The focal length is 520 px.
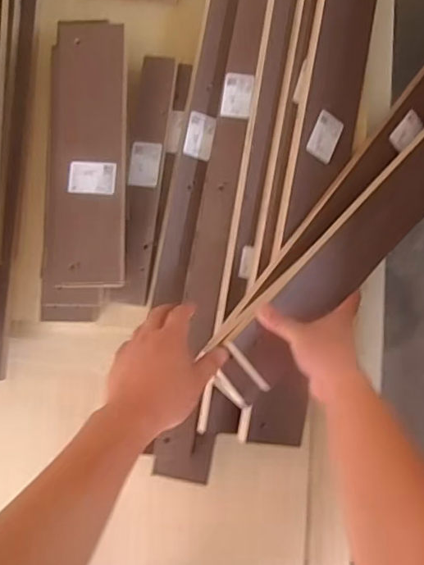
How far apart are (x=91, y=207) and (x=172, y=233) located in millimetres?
117

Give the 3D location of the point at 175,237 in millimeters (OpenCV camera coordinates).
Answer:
(-51, -63, 720)

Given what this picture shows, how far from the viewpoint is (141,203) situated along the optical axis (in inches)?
28.43

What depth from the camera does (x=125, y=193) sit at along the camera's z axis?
27.06 inches

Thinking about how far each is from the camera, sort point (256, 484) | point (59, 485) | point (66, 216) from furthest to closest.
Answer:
point (256, 484)
point (66, 216)
point (59, 485)

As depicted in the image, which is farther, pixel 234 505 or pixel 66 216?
pixel 234 505

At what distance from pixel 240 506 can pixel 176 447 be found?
0.479ft

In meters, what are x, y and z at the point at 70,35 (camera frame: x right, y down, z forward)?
(-0.194, -0.338, 0.700)

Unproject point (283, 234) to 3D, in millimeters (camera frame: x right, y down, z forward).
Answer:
(95, -65, 691)

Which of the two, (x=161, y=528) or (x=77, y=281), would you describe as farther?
(x=161, y=528)

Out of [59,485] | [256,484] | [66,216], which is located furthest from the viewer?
[256,484]

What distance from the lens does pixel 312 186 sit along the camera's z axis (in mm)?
705

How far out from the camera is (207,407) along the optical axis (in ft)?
2.237

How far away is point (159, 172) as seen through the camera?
2.398 feet

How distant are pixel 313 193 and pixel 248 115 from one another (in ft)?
0.473

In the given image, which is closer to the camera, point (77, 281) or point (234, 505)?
point (77, 281)

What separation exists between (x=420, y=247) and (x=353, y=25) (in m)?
0.523

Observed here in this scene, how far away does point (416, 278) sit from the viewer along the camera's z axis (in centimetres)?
111.2

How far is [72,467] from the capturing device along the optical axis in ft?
1.281

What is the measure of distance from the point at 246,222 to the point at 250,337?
17.5cm

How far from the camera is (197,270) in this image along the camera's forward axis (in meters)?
0.710

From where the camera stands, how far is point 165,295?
0.713m

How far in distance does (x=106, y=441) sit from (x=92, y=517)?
5.6 cm
